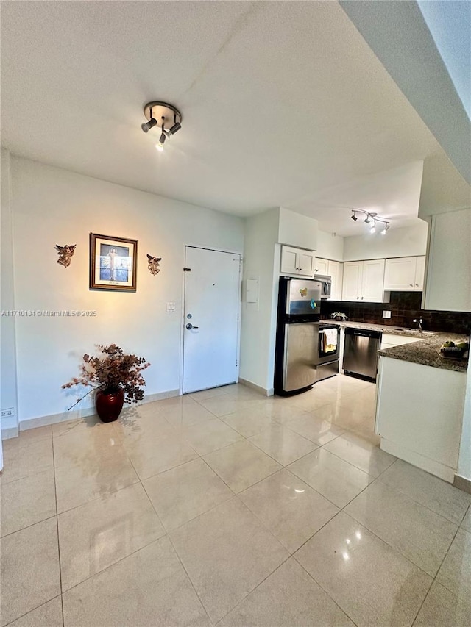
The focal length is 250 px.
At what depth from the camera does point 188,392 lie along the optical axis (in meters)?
3.47

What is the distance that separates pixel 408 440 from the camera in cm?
213

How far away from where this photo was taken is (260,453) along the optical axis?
2193 mm

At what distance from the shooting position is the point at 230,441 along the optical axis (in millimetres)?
2363

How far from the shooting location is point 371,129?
1.66 metres

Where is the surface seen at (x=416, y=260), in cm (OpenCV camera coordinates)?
(283, -83, 393)

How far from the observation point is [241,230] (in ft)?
12.4

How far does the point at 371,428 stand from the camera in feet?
8.78

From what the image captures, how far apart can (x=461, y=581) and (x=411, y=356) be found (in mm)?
1377

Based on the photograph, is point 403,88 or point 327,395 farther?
point 327,395

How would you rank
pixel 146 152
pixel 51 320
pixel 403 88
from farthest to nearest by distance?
pixel 51 320 > pixel 146 152 > pixel 403 88

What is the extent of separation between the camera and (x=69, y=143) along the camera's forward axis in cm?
202

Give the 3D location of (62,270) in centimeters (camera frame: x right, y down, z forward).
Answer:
(-174, -44, 253)

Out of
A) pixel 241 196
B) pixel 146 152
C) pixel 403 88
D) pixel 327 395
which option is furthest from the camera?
pixel 327 395

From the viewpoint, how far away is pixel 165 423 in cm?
265

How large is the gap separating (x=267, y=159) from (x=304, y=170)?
1.31 ft

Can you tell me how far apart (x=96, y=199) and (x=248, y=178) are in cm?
161

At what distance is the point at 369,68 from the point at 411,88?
39 centimetres

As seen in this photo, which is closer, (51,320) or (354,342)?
(51,320)

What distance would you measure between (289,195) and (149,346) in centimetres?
245

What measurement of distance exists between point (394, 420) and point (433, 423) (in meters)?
0.29

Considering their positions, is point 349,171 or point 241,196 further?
point 241,196

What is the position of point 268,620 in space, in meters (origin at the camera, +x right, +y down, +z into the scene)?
(0.14, 1.30, 1.06)
